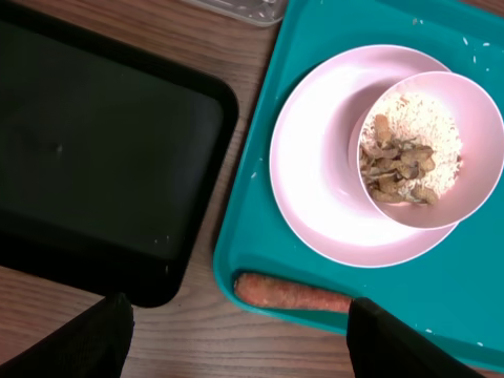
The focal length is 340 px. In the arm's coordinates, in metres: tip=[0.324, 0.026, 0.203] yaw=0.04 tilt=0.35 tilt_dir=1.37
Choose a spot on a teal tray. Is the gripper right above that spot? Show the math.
Teal tray: pixel (467, 293)
Going straight down, the gripper lands at: (220, 201)
Error right in the picture ≈ 0.241 m
Error up in the picture ≈ -0.093 m
Picture right, in the arm's axes = (cos(yaw), sin(yaw)) = (cos(0.04), sin(0.04)) = (0.999, 0.040)
Picture up, in the arm's axes = (-sin(yaw), cos(yaw)) = (-0.040, 0.999)
Move = error right × picture right + error up × picture up = 0.241 × (0.999, 0.040) + (-0.093) × (-0.040, 0.999) = (0.244, -0.083) m
New position = tip + move = (0.324, 0.026) + (0.244, -0.083) = (0.568, -0.057) m
Length of the move = √(0.244² + (-0.083)²) = 0.258 m
Lined up (within 0.02 m)? 0.258 ≥ 0.02, so no
